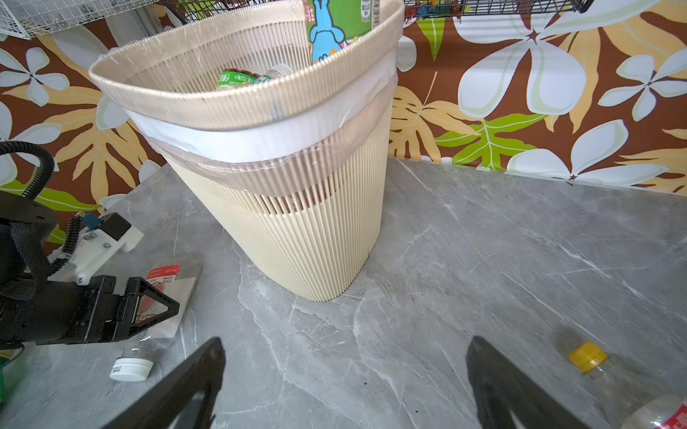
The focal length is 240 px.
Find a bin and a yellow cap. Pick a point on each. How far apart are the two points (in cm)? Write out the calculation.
Bin: pixel (275, 149), depth ~ 15.8 cm
Yellow cap: pixel (588, 356), depth ~ 24.8 cm
Gap in the image plane ~ 34.6 cm
Depth gap = 24.8 - 15.8 = 9.0 cm
Total distance = sqrt(gap in the image plane**2 + depth gap**2) = sqrt(34.6**2 + 9.0**2) = 35.8 cm
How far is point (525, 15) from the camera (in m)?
0.355
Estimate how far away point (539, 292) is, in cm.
33.4
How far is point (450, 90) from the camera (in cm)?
46.0
